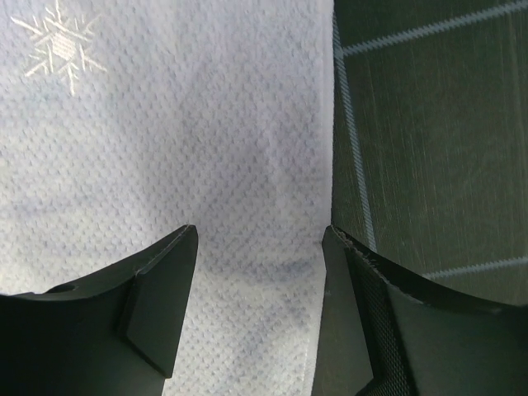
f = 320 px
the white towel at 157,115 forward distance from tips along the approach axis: 4 centimeters
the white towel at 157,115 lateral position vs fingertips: Left 5 centimeters
